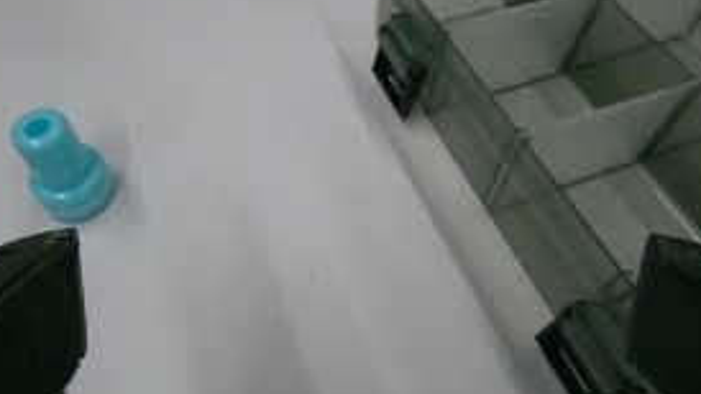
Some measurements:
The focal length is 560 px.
The plug has a width of two centimetres.
The estimate for the length of the plug is four centimetres.
